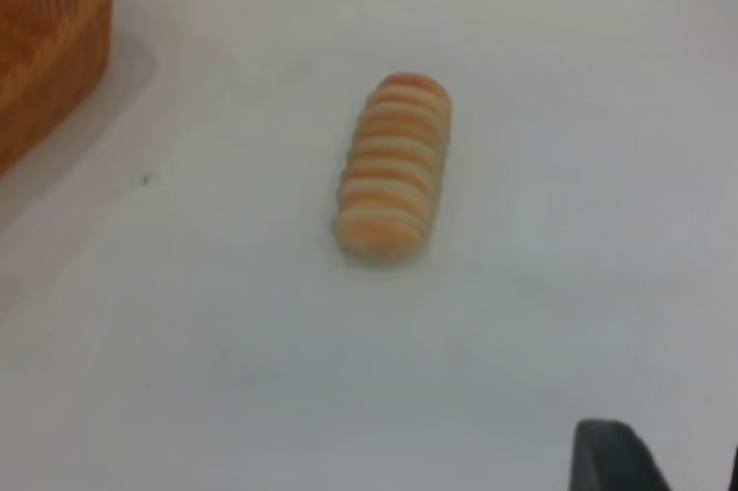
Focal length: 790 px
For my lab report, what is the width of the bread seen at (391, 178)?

Roughly 61 mm.

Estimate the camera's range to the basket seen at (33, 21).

Roughly 585 mm.

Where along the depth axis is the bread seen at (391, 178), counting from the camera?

Roughly 496 mm.

